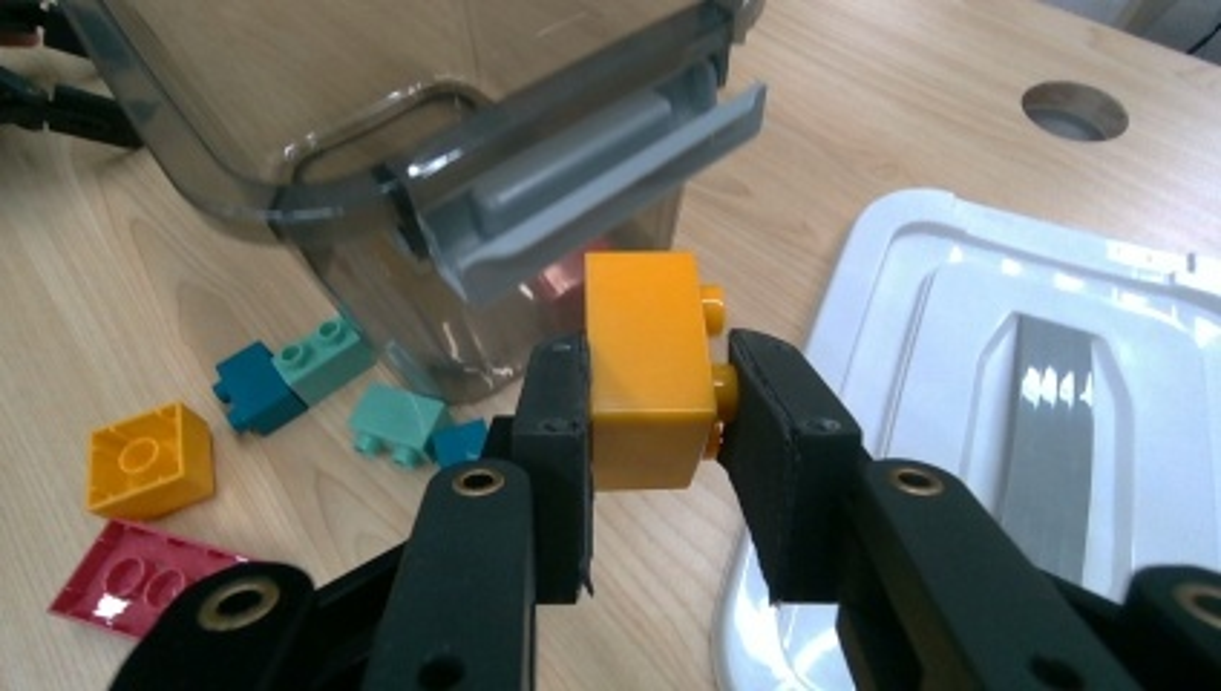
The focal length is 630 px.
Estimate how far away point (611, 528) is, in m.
0.216
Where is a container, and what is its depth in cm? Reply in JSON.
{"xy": [450, 139], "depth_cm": 13.4}
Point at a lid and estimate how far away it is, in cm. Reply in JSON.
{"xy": [1015, 346], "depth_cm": 23.7}
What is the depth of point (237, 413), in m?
0.234
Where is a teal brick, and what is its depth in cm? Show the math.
Pixel: (323, 361)
Edge pixels: (308, 338), (341, 385)
Size in pixels = √((341 − 308)² + (385 − 338)²) = 57 px
Actual size ≈ 2.2 cm
Distance = focal length × actual size ÷ size in pixels = 630 × 2.2 ÷ 57 = 24.3 cm
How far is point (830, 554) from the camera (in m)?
0.077
